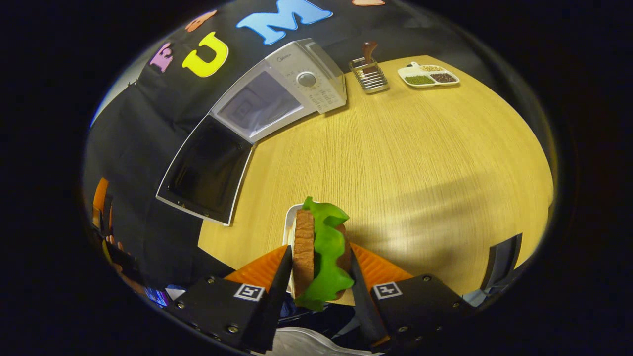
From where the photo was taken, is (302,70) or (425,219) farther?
(302,70)

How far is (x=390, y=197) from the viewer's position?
8.24 inches

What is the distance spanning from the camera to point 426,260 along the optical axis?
0.455 ft

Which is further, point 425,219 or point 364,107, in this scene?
point 364,107

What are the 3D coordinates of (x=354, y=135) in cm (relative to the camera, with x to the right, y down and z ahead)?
(7.4, -10.8, 30.8)

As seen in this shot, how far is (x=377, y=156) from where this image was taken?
0.254m

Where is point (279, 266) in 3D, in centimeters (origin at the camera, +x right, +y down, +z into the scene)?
(-2.8, 7.0, 9.6)

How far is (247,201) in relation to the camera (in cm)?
40.5

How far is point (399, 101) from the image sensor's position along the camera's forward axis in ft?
0.918

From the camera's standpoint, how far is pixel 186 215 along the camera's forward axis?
0.867m

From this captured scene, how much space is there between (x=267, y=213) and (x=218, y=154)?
270 mm

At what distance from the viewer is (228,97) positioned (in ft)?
1.122

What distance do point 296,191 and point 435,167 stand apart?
0.845 ft

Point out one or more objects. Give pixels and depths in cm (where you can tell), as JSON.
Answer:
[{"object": "pale wooden table", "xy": [395, 163], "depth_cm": 22.8}, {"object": "sandwich", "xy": [319, 251]}, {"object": "white tray", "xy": [289, 222]}]

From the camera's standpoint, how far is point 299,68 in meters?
0.261

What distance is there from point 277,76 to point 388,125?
11.43 inches

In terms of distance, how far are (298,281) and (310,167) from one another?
0.261m

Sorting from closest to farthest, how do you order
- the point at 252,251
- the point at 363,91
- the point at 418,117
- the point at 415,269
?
the point at 415,269 → the point at 418,117 → the point at 252,251 → the point at 363,91
